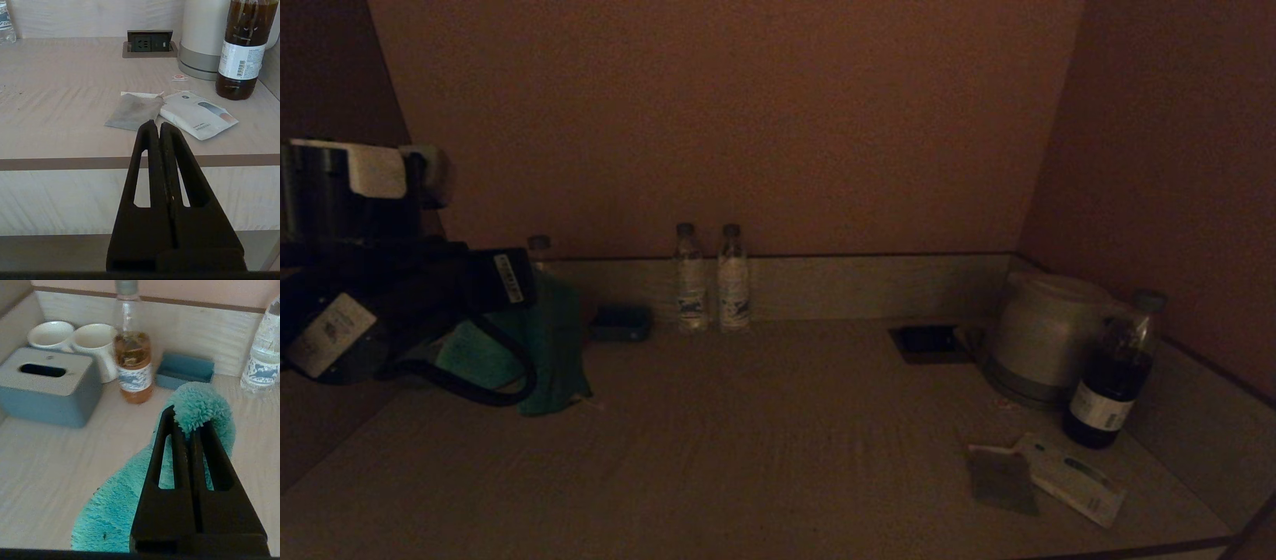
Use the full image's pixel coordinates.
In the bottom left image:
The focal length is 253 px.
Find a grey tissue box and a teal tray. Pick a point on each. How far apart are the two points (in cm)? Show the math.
Grey tissue box: at (43, 385), depth: about 41.5 cm
Teal tray: at (183, 371), depth: about 52.6 cm
Offset in the image plane: about 24.5 cm
Depth offset = 52.6 - 41.5 = 11.1 cm
Distance = sqrt(offset in the image plane^2 + depth offset^2) = sqrt(24.5^2 + 11.1^2) = 26.9 cm
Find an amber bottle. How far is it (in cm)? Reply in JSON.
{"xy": [133, 362], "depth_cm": 43.0}
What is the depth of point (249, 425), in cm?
47.0
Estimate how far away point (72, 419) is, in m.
0.445
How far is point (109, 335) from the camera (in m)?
0.502
